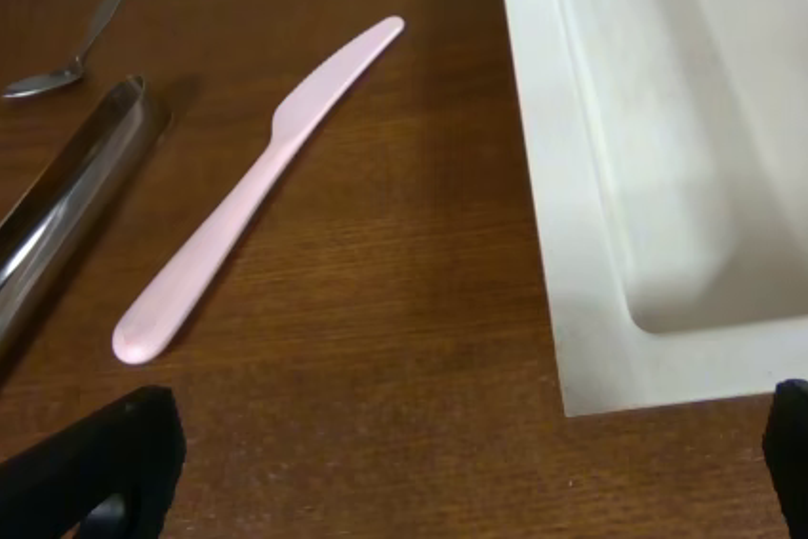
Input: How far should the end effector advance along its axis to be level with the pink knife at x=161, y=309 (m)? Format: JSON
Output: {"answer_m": 0.108}
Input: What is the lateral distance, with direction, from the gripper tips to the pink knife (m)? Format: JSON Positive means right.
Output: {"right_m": -0.112}
